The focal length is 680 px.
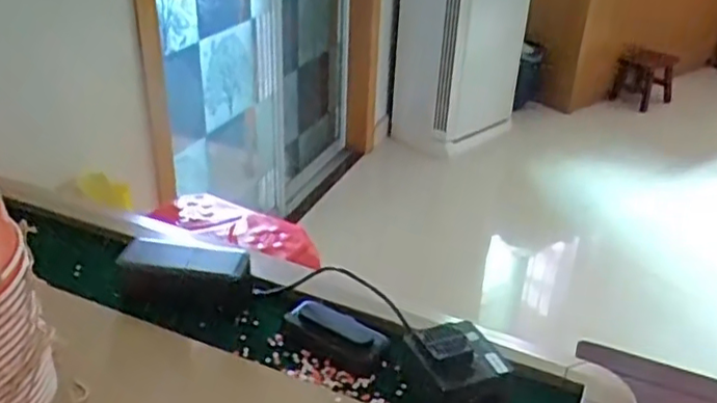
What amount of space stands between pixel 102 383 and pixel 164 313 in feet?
0.412

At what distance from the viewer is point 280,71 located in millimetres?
2375

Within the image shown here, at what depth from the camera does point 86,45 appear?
4.690ft

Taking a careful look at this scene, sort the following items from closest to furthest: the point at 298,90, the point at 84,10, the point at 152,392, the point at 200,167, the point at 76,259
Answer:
the point at 152,392 → the point at 76,259 → the point at 84,10 → the point at 200,167 → the point at 298,90

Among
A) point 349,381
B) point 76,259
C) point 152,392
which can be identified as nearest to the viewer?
point 152,392

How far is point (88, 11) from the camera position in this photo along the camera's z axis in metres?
1.406

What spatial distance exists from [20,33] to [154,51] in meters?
0.275

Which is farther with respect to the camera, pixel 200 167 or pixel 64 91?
pixel 200 167

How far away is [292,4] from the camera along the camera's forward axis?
7.778 ft

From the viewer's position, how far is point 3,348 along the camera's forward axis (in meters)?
0.493

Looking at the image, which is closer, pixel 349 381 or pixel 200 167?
pixel 349 381

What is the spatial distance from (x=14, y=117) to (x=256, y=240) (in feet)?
2.456

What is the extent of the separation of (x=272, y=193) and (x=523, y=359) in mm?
1877

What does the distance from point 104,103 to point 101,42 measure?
0.449 feet

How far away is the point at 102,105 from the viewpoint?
1.493 m

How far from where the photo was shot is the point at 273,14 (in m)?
2.236

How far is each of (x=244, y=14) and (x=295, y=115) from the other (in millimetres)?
528

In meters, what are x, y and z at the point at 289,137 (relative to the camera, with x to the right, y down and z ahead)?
(-0.261, -0.241, 2.559)

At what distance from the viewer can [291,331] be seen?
2.173 ft

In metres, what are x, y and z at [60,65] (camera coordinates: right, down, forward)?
(-0.649, -0.296, 1.479)

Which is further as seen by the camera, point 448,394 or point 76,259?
point 76,259

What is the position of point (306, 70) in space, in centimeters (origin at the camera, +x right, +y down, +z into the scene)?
(-20.3, -50.8, 262.2)

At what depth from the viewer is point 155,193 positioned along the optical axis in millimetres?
1562
